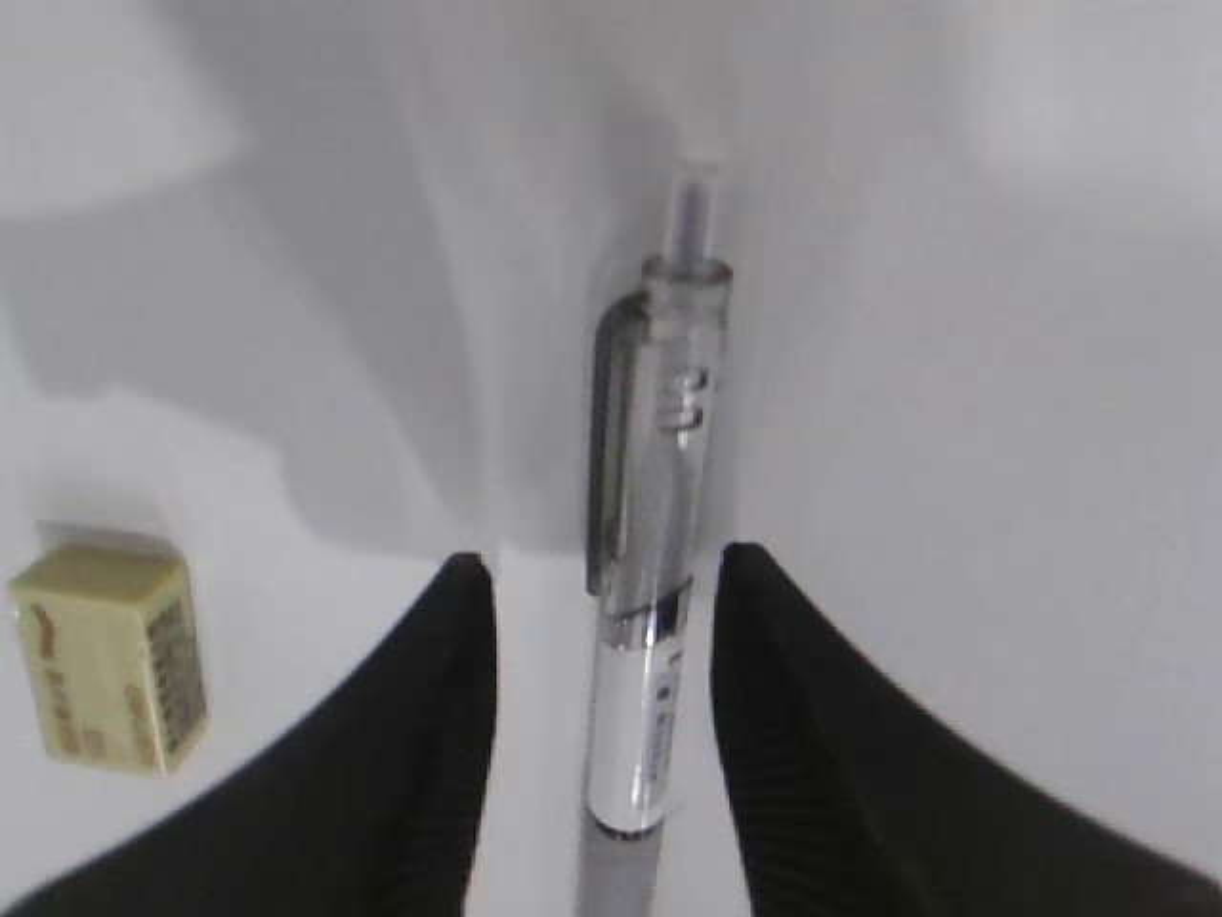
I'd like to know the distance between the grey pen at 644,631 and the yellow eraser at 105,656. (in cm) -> About 7.8 cm.
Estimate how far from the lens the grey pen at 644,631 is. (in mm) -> 126 mm or so.
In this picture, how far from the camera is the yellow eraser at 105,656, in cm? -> The camera is 13.6 cm from the yellow eraser at 105,656.
